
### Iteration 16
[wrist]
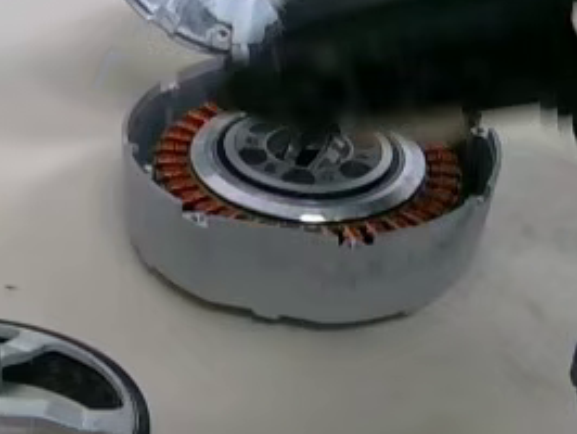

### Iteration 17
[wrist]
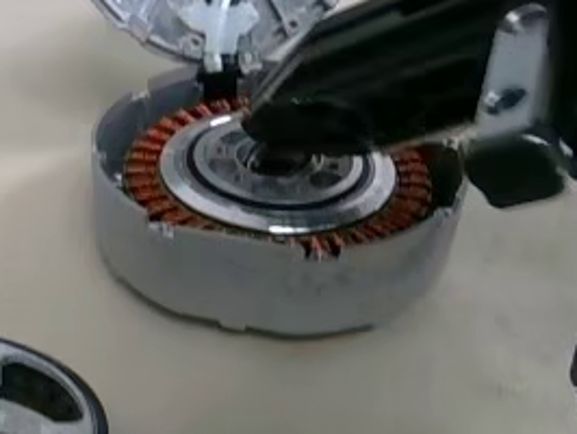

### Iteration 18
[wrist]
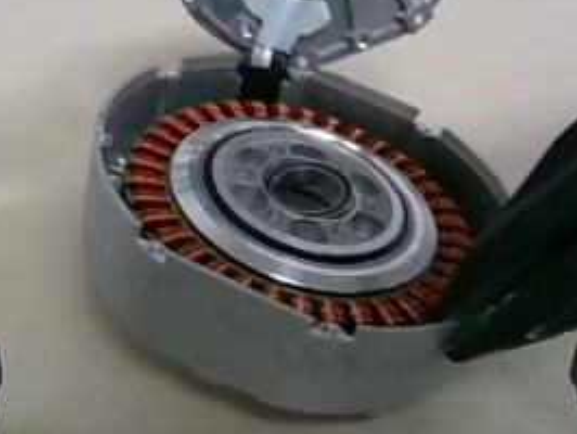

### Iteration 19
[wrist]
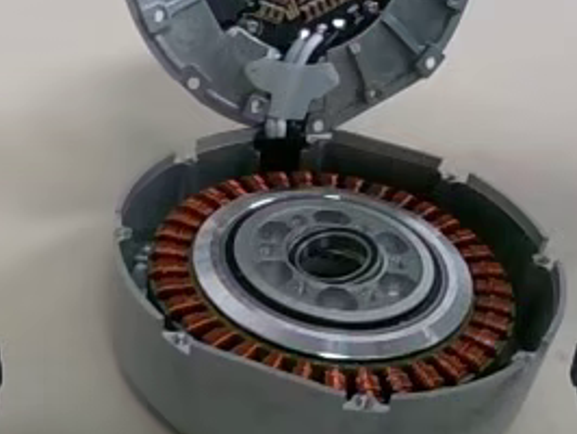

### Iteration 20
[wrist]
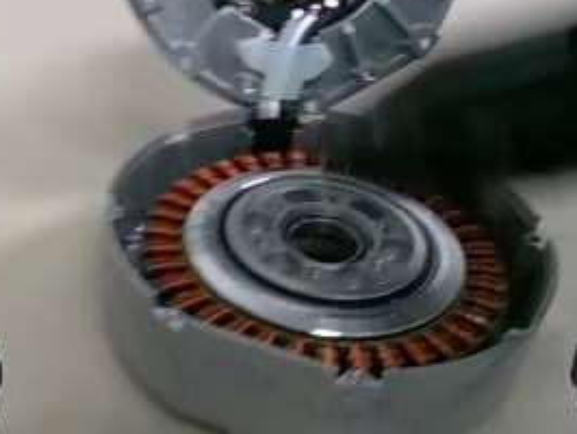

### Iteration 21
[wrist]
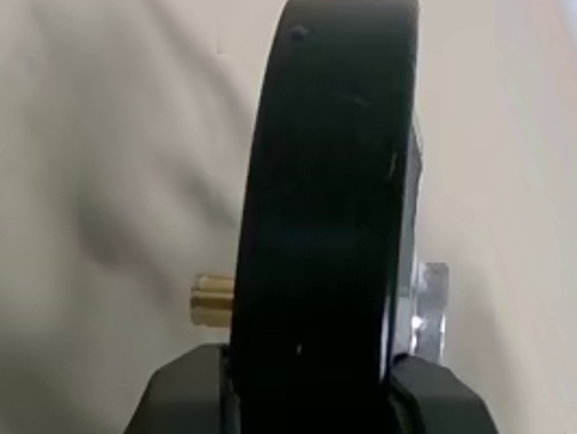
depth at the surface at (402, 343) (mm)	94
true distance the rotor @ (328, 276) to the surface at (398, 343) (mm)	12
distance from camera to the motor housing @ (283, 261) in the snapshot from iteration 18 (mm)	170
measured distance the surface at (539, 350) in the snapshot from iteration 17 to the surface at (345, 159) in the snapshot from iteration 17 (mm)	65
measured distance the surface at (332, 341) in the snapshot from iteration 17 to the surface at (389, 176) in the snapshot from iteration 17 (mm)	44
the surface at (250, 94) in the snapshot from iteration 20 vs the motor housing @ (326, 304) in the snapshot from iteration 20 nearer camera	motor housing @ (326, 304) in the snapshot from iteration 20
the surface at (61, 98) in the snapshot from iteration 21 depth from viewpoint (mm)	132
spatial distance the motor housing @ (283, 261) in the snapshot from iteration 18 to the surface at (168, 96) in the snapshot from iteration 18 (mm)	63
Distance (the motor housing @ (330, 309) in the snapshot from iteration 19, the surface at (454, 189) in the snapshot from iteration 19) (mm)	53
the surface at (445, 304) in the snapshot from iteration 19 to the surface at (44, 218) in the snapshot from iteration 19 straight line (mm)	108
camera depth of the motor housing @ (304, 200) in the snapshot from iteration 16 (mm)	200
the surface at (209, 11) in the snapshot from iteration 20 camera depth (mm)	206
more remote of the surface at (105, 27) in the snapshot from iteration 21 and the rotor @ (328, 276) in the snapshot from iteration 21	surface at (105, 27) in the snapshot from iteration 21
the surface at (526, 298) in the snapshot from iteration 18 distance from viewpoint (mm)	155
